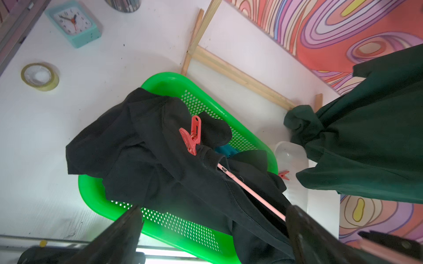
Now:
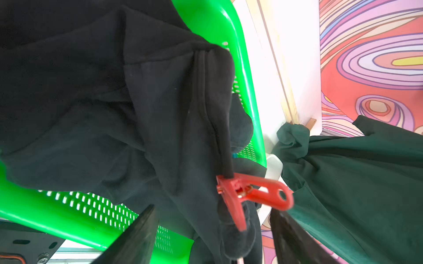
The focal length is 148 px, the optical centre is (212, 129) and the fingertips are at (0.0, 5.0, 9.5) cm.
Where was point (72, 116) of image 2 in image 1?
[122, 156]
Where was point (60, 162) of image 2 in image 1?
[124, 182]
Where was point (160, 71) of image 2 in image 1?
[147, 120]
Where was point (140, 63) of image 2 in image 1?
[138, 120]
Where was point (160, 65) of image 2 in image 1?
[147, 118]
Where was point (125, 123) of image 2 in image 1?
[145, 151]
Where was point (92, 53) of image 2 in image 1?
[121, 127]
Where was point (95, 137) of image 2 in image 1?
[135, 166]
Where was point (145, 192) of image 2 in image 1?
[175, 195]
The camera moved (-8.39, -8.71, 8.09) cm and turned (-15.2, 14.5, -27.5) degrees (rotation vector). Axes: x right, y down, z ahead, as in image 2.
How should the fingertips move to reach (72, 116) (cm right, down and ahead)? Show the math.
In image 1: (122, 156)
Lens distortion: small
With the camera's turn undone = (122, 156) rotated by (15.2, -14.5, 27.5) degrees = (64, 52)
Disparity in y = 52 − 116 = -64 px
Pixels from centre = 52 − 129 = -77 px
Depth = (focal length × move down − pixels from centre × move ahead) ÷ disparity = (148 × (-8.71) − (-77) × 8.09) ÷ (-64) = (-1289.08 − (-622.93)) ÷ (-64) = -666.15 ÷ (-64) = 10.4 cm
Right of the camera = (x − centre x) × depth ÷ focal length = (72 − 212) × 10.4 ÷ 148 = -9.8 cm
Down from the camera = (y − centre y) × depth ÷ focal length = (116 − 129) × 10.4 ÷ 148 = -0.9 cm
Offset = (right, down, depth) − fingertips = (-9.8, -0.9, 10.4) − (0.0, 5.0, 9.5) = (-9.8, -5.9, 0.9) cm
Is that point where the fingertips would close? no
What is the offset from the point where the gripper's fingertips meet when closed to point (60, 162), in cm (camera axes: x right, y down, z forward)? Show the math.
In image 1: (124, 182)
Lens distortion: small
With the camera's turn undone = (124, 182) rotated by (15.2, -14.5, 27.5) degrees = (58, 84)
Disparity in y = 84 − 162 = -78 px
Pixels from centre = 84 − 129 = -45 px
Depth = (focal length × move down − pixels from centre × move ahead) ÷ disparity = (148 × (-8.71) − (-45) × 8.09) ÷ (-78) = (-1289.08 − (-364.05)) ÷ (-78) = -925.03 ÷ (-78) = 11.9 cm
Right of the camera ≈ -12.2 cm
Down from the camera ≈ 2.5 cm
Offset = (right, down, depth) − fingertips = (-12.2, 2.5, 11.9) − (0.0, 5.0, 9.5) = (-12.2, -2.5, 2.4) cm
Is that point where the fingertips would close? no
